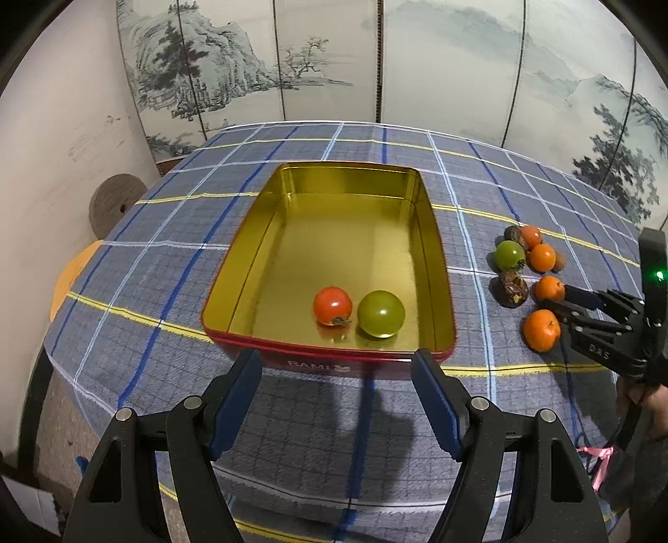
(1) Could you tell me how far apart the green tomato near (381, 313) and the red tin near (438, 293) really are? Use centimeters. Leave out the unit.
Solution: 5.4
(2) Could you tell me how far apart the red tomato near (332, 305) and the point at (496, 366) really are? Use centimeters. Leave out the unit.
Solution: 15.1
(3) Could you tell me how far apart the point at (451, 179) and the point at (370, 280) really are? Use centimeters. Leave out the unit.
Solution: 26.0
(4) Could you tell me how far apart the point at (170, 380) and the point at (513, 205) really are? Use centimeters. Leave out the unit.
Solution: 50.1
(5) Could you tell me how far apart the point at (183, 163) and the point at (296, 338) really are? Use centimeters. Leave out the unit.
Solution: 50.6
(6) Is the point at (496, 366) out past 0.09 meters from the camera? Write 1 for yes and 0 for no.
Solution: 1
